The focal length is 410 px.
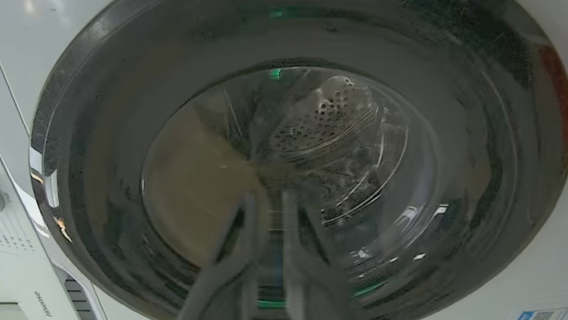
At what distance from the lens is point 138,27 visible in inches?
10.89

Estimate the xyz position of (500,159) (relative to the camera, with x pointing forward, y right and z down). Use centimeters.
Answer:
(37.3, 19.1, -0.1)

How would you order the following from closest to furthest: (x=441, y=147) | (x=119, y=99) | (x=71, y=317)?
(x=119, y=99)
(x=441, y=147)
(x=71, y=317)

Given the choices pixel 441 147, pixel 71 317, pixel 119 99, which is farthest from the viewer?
pixel 71 317

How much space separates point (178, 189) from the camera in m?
0.423

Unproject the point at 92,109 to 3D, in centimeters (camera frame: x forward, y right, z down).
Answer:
(30.4, -14.5, -3.9)

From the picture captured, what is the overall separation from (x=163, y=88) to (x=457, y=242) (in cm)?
33.7

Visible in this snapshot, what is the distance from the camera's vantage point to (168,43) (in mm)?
287

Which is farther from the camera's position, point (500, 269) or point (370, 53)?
point (500, 269)

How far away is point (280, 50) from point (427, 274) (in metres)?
0.317

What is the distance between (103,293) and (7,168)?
0.635 feet

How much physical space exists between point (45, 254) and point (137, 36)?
318 mm

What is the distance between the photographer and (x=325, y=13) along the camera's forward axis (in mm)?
284

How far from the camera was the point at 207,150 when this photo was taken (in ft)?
1.350

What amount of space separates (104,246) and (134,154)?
0.386 ft

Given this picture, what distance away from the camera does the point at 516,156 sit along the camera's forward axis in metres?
0.368

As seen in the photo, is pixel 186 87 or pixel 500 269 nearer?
pixel 186 87

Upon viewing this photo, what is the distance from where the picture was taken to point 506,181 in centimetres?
38.6

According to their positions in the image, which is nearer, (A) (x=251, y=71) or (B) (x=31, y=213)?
(A) (x=251, y=71)

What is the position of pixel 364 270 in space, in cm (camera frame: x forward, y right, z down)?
(49.9, 9.7, 13.4)

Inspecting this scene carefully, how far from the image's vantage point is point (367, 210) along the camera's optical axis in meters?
0.483

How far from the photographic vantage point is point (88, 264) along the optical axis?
411 millimetres

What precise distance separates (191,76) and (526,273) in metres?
0.483
